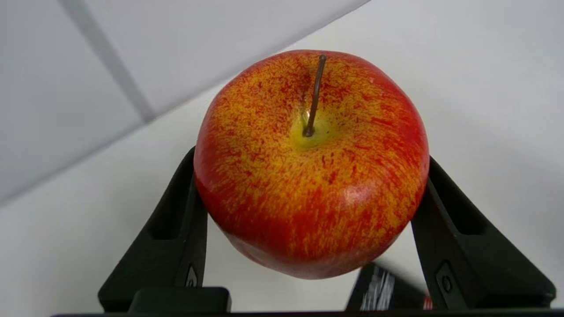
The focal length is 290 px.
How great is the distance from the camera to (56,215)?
250 mm

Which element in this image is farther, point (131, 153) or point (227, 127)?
point (131, 153)

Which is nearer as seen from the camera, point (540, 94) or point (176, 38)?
point (176, 38)

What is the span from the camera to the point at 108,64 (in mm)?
242

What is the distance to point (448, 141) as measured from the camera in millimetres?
274

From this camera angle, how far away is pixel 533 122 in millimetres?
280

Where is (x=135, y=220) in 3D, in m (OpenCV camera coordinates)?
(-0.131, 0.050, 0.245)

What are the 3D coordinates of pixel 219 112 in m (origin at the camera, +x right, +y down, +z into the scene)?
(-0.020, -0.015, 0.085)

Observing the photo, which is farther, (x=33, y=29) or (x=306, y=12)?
(x=306, y=12)

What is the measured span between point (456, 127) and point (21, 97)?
1.244ft

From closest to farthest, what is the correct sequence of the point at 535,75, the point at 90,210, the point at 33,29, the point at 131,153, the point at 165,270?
the point at 165,270, the point at 33,29, the point at 90,210, the point at 131,153, the point at 535,75

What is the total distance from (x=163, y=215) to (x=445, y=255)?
0.081m

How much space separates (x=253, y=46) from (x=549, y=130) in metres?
0.318

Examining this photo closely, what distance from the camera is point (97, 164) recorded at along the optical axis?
27.8 centimetres

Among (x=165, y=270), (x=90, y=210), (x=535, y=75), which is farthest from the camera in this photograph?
(x=535, y=75)

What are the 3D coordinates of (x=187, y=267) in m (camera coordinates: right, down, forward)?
(-0.026, 0.028, 0.074)

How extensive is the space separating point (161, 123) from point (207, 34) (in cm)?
10.5

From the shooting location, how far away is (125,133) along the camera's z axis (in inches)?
11.59

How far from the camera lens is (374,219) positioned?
2.75 inches

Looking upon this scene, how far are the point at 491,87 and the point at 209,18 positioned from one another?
30.7 centimetres

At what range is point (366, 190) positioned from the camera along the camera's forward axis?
0.227 ft

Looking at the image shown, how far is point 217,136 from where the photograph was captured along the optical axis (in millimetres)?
81

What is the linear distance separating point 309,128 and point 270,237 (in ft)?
0.103
